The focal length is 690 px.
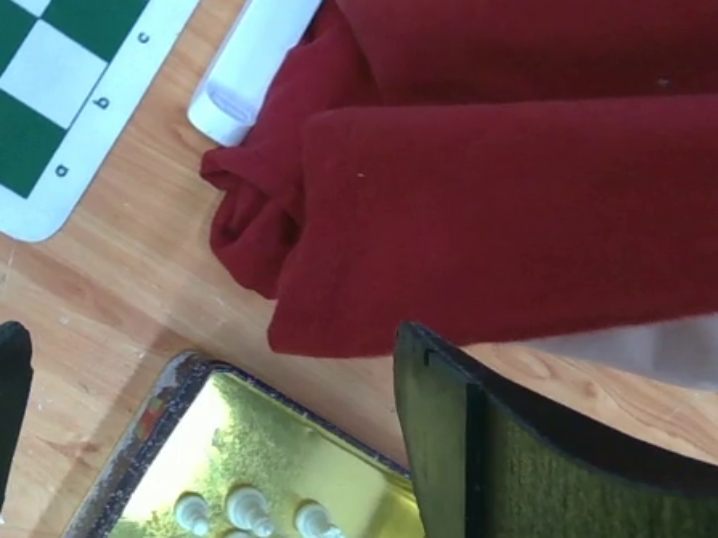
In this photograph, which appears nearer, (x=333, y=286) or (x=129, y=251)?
(x=333, y=286)

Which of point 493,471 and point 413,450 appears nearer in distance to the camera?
point 493,471

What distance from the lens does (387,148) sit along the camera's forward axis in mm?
213

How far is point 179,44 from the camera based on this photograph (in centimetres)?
32.2

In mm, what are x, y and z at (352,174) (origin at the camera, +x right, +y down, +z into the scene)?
(-3, -30, 222)

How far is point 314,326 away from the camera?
238mm

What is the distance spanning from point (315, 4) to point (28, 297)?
195 mm

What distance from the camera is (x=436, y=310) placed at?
8.33 inches

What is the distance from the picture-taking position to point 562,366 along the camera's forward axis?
43.0 centimetres

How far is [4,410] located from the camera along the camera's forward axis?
0.400ft

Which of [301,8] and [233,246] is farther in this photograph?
[301,8]

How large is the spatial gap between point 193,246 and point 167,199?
0.03 meters

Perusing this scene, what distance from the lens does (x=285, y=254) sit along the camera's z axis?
1.024ft

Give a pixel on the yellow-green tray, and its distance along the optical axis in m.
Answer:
(270, 429), 0.342 m

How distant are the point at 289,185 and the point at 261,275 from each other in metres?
0.05

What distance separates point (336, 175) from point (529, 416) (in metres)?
0.14

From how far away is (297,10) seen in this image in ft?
1.08

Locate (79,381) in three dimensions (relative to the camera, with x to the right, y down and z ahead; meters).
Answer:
(-0.128, 0.052, 0.303)
